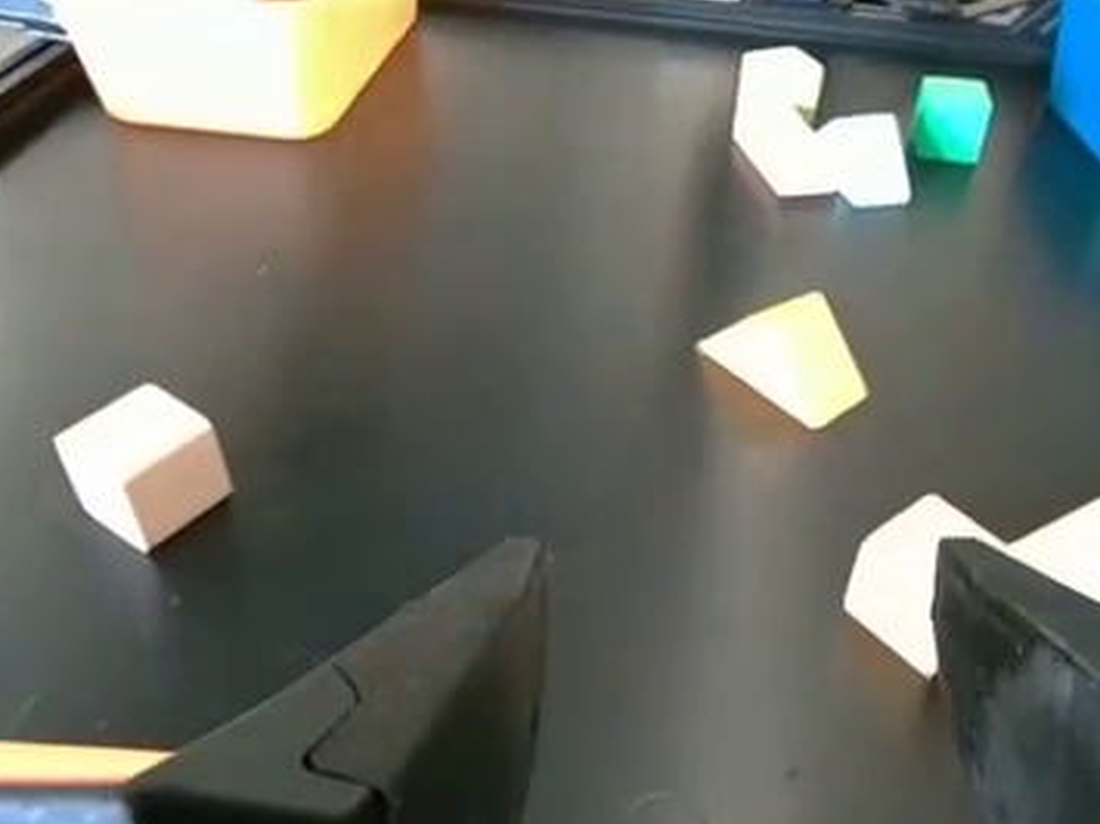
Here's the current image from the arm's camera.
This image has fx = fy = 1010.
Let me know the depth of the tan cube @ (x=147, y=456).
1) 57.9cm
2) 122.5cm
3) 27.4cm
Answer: 3
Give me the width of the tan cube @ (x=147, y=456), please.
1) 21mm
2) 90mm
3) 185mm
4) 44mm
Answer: 4
